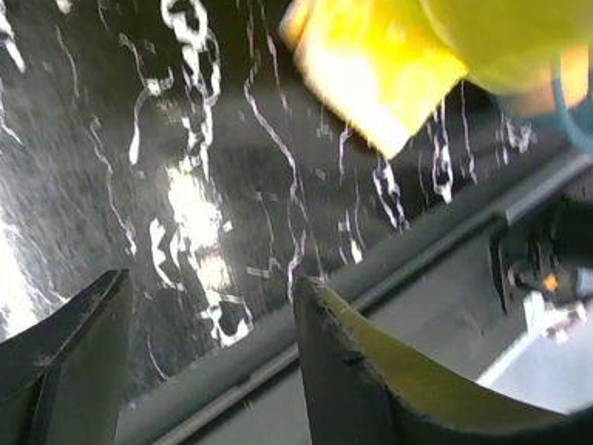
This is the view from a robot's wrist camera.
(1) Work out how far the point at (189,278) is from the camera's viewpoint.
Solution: 0.32 m.
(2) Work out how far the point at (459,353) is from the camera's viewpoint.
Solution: 0.50 m.
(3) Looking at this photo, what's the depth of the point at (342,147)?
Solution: 0.39 m.
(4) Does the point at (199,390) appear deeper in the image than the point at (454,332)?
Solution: No.
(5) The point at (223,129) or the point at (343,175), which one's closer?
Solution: The point at (223,129).
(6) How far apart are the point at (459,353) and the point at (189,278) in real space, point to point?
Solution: 0.27 m.
